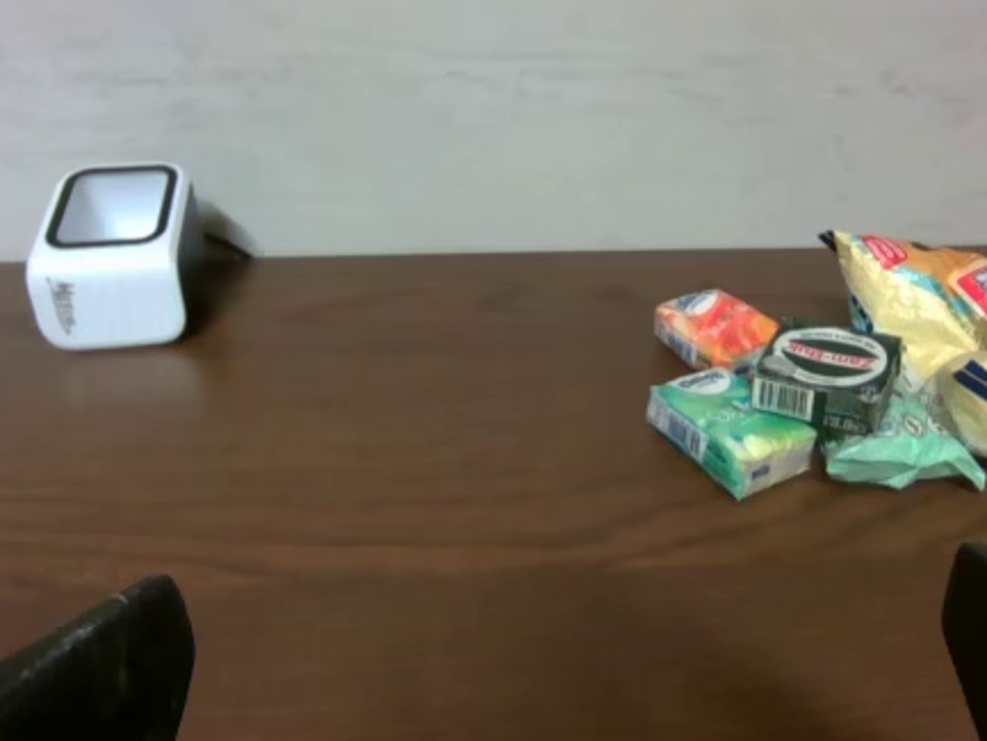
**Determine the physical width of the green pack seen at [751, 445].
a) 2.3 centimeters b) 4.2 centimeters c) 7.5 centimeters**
b)

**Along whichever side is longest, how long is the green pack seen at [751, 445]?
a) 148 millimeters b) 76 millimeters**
b)

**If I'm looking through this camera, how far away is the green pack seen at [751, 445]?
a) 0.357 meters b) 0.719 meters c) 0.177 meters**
a)

